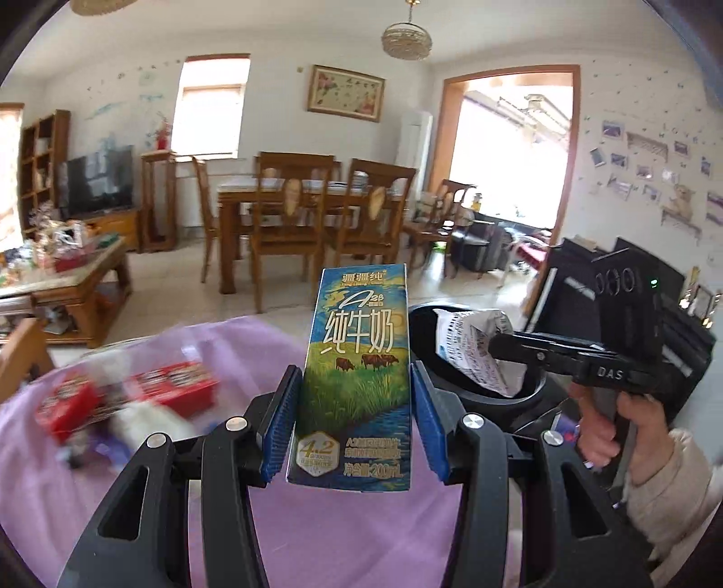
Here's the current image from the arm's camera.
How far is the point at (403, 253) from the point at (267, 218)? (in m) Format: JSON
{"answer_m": 1.948}
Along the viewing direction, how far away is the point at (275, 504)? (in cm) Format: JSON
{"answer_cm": 17.3}
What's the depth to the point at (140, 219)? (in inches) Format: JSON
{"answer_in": 90.0}
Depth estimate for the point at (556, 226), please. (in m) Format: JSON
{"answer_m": 1.851}
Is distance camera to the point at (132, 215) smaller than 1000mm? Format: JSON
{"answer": false}
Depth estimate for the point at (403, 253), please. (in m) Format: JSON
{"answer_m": 3.293}
